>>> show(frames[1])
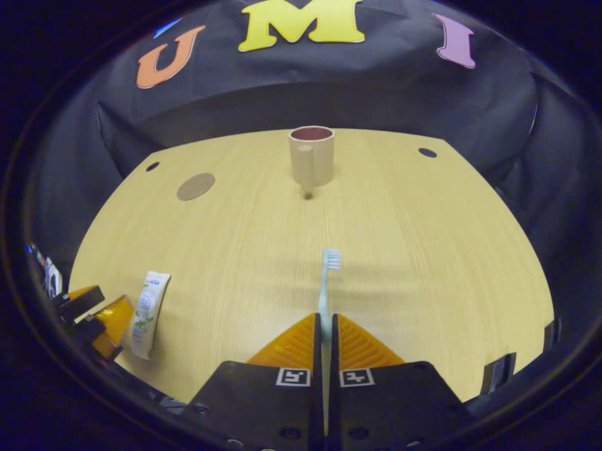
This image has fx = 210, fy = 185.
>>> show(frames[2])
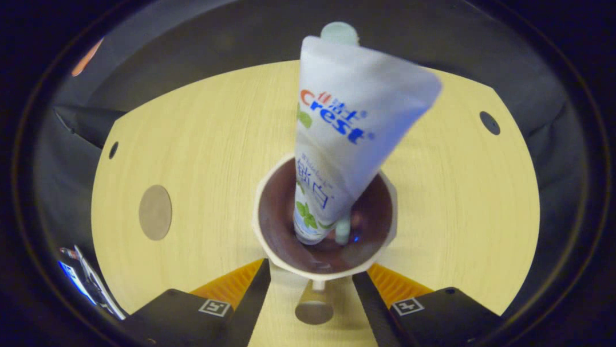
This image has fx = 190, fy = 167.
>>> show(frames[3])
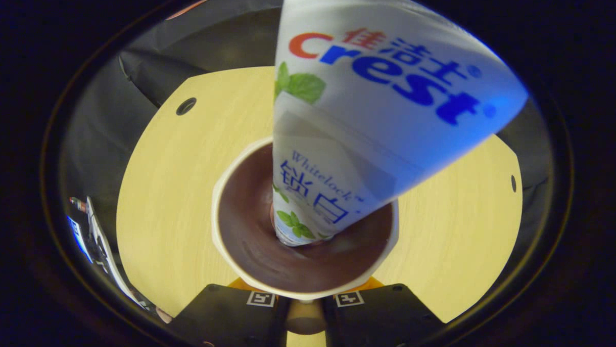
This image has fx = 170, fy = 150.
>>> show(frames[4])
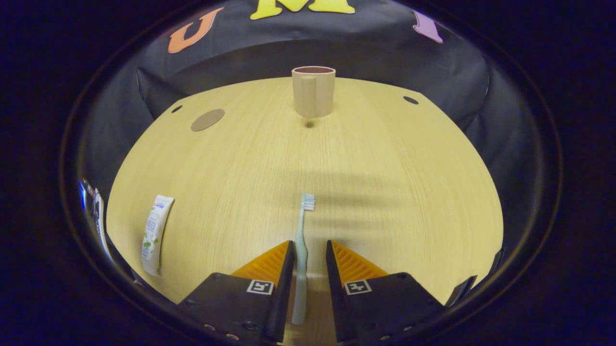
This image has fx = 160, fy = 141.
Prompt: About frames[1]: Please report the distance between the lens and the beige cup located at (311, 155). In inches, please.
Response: 10.6

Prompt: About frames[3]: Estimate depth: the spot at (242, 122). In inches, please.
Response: 11.7

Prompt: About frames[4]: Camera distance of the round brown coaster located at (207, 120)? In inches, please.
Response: 11.3

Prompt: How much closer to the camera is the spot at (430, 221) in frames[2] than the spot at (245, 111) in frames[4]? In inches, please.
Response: 5.2

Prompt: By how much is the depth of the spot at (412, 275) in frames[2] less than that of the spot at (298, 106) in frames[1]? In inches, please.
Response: 13.7

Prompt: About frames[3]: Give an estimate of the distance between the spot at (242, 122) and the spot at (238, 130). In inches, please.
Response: 0.8

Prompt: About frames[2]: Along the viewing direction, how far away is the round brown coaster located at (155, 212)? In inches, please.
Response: 7.7

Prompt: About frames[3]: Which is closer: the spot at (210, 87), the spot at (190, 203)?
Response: spot at (190, 203)

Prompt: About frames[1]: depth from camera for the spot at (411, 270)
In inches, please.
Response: 8.7

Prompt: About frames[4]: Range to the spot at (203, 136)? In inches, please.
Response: 9.9

